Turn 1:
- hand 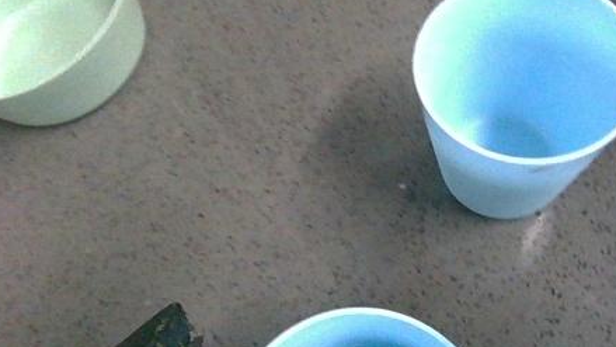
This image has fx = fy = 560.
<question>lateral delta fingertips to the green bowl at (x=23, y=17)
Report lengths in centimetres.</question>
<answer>left 21.0</answer>
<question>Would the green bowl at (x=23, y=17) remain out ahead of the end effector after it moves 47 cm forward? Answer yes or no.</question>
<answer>No</answer>
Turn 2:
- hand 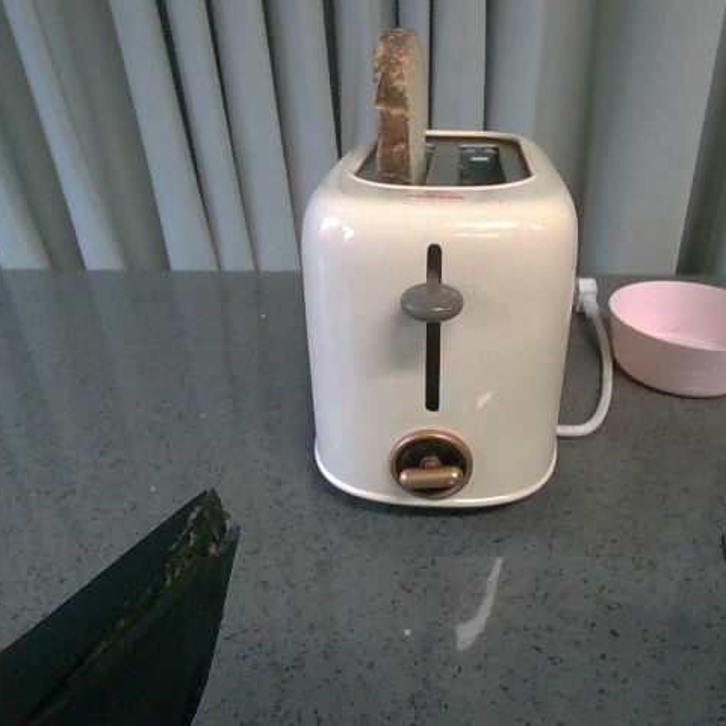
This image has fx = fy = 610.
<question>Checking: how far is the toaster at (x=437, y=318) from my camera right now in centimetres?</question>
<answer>22.2</answer>
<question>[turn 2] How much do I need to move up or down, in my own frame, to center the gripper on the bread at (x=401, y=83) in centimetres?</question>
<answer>up 4.4</answer>
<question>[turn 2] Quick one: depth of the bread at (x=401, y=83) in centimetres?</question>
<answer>29.2</answer>
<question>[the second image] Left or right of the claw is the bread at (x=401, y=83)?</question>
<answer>left</answer>
